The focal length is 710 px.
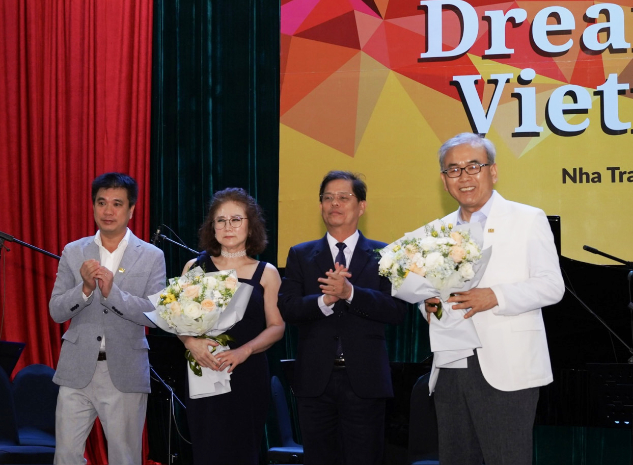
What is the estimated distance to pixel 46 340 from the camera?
6.02m

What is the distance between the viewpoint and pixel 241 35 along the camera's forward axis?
6070 mm

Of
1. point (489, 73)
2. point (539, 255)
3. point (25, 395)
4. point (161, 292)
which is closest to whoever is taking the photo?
point (539, 255)

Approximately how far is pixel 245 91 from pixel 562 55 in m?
2.58

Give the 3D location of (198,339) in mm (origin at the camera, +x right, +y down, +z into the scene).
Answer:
(-521, 473, 3133)

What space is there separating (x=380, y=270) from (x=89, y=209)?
411cm

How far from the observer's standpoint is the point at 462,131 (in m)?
5.48

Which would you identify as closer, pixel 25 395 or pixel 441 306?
pixel 441 306

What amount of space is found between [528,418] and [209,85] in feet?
14.5

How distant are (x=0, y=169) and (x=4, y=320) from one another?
1.30 metres

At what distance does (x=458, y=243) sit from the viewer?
2549 mm

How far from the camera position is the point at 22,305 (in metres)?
6.13

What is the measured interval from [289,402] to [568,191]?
9.16 feet

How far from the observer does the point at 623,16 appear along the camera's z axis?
531cm

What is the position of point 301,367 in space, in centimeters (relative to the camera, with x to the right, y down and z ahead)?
(-7, 60, 312)

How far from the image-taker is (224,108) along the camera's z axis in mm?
6094

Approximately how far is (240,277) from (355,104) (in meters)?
2.79

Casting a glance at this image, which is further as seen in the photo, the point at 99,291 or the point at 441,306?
the point at 99,291

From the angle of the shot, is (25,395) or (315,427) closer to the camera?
(315,427)

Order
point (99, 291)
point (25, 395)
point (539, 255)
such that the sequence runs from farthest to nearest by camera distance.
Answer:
point (25, 395) > point (99, 291) > point (539, 255)

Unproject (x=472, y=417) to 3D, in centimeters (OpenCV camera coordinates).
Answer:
(57, 68, 259)

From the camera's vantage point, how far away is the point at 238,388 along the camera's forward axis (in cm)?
318

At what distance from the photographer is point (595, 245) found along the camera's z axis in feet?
17.4
